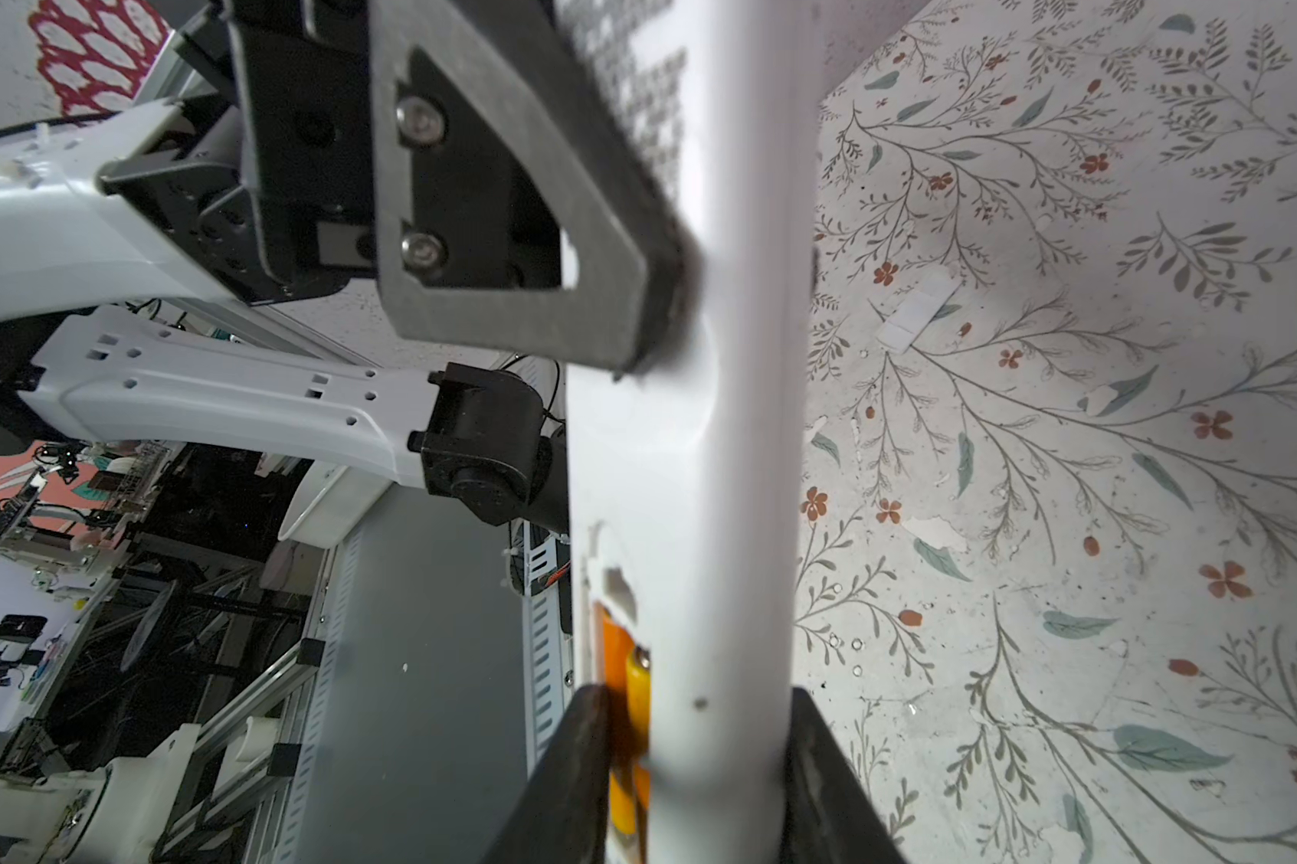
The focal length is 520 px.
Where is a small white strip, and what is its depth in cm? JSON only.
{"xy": [912, 318], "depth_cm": 33.4}
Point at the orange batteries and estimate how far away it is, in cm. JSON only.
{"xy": [633, 693], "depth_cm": 8.1}
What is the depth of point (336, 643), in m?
0.635
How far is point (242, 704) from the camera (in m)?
0.669
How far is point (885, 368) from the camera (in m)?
0.330
